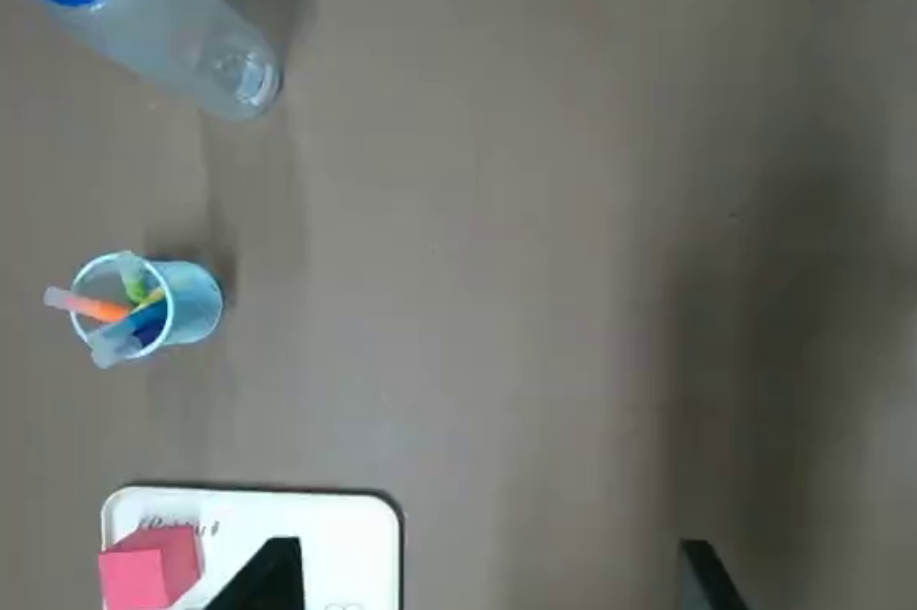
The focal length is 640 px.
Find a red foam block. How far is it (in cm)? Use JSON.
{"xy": [151, 568], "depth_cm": 59.6}
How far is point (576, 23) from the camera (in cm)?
60.5
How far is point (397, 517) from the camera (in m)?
0.66
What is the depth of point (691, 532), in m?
0.66
